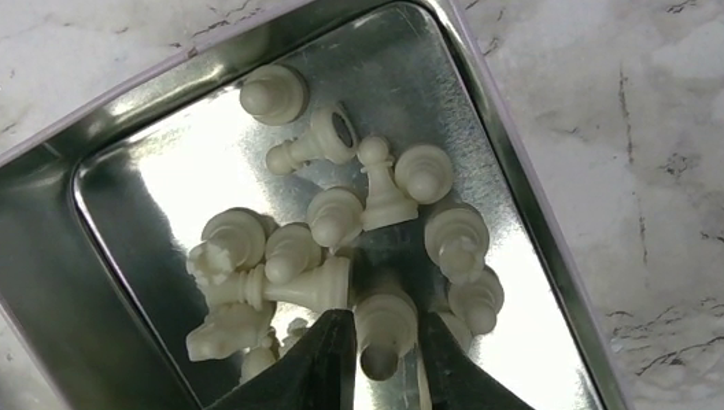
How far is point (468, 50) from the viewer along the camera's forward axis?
0.531ft

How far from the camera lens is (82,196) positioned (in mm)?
177

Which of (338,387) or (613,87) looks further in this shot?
(613,87)

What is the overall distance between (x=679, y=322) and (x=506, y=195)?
0.219 ft

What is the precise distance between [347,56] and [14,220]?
95mm

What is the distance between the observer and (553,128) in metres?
0.164

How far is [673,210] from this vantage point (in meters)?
0.165

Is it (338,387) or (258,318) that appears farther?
(258,318)

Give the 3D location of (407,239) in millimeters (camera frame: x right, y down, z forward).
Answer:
(13, 10, 167)

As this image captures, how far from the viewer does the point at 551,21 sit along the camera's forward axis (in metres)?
0.160

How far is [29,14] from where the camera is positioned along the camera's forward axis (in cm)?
17.1

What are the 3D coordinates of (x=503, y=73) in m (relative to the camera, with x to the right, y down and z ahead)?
(0.039, -0.036, 0.163)

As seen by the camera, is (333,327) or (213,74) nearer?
(333,327)

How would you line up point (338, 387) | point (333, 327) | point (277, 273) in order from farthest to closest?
point (277, 273) > point (333, 327) > point (338, 387)

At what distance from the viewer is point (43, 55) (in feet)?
0.566

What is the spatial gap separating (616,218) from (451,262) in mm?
58

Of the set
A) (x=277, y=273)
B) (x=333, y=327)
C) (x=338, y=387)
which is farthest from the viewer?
(x=277, y=273)

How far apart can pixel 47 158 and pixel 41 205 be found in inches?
0.51

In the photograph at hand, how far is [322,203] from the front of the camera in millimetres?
166

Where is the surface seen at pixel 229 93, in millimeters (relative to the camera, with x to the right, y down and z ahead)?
(-36, -30, 169)

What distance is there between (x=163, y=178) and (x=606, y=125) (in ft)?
0.413

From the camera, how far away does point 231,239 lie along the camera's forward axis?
161mm

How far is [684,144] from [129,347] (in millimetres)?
168
